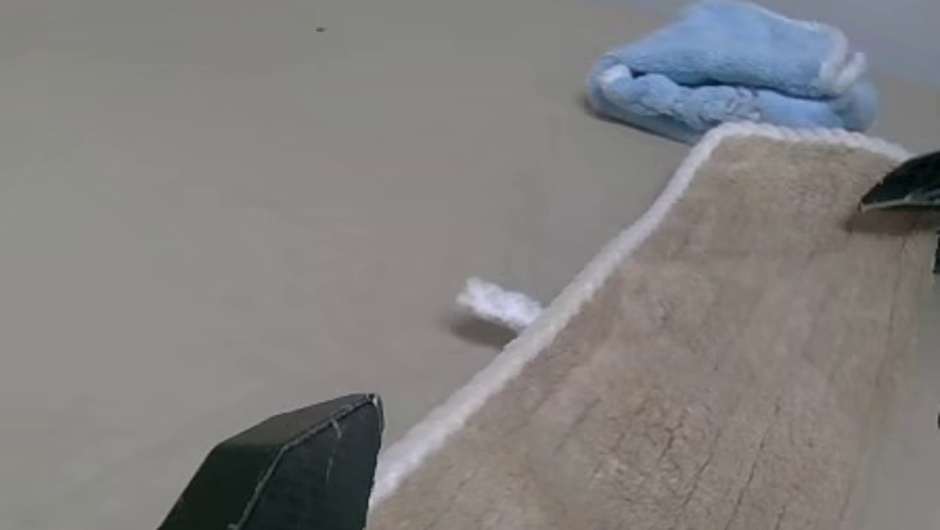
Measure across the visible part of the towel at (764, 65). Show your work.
Physical size: about 16.9 cm
Endpoints: (590, 78), (863, 58)
Size in the image = sqrt((863 - 590)^2 + (78 - 58)^2) = 274 px
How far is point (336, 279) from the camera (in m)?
0.292
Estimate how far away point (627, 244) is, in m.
0.324
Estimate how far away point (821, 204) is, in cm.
38.6
